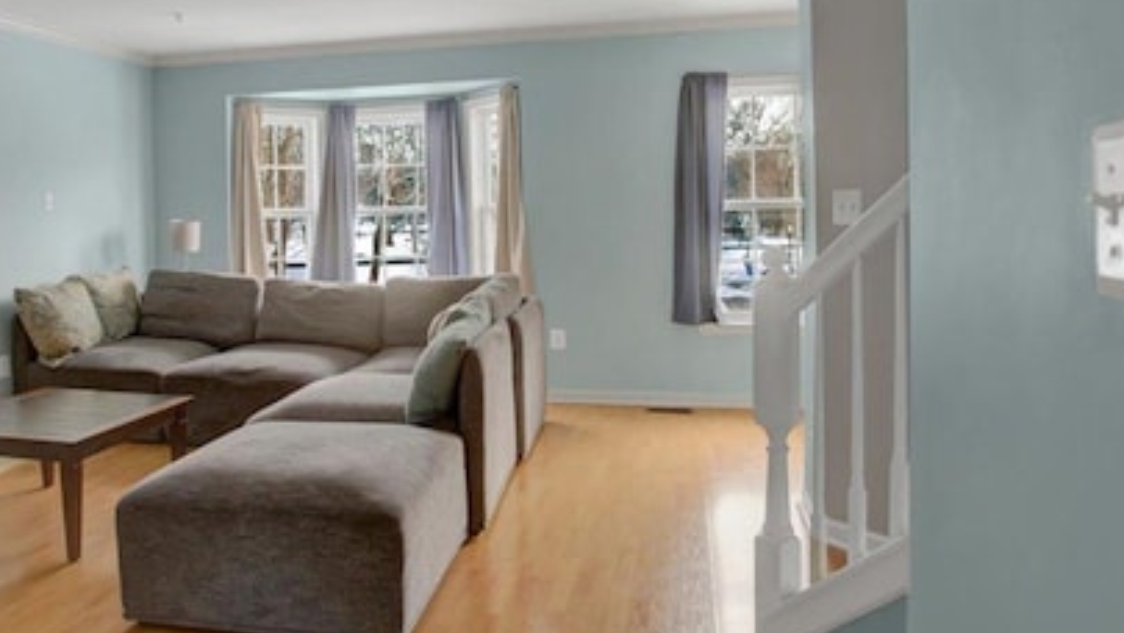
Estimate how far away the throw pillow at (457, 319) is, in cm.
389.5
